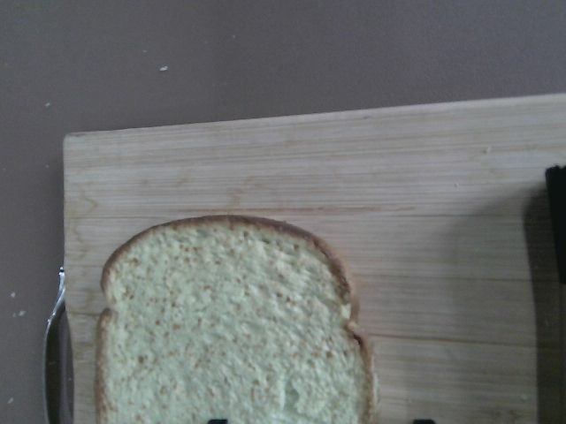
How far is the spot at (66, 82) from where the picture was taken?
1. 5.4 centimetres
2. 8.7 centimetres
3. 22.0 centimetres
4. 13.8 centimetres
3
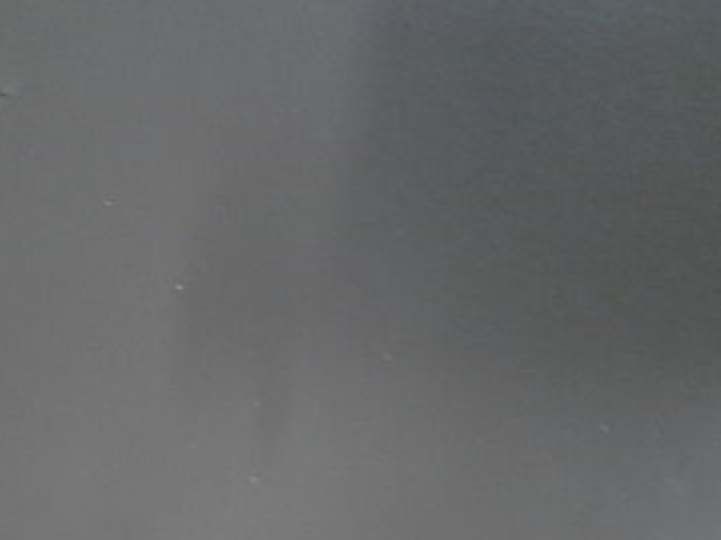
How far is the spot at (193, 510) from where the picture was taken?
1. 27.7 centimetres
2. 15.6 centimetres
1
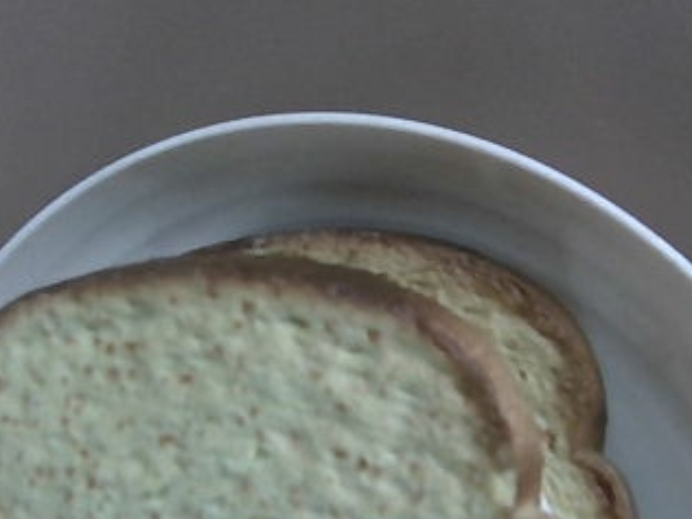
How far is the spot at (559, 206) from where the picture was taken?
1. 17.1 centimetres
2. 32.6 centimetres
1
